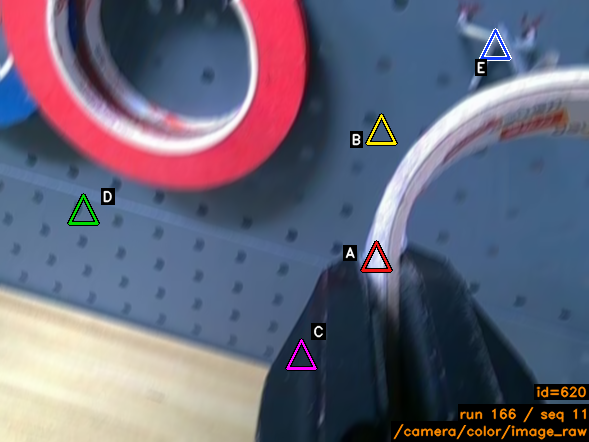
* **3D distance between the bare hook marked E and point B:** 5.9 cm
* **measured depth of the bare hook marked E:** 18.8 cm
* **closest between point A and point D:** point A
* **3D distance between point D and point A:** 26.4 cm
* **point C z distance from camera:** 6.8 cm
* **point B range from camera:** 22.6 cm
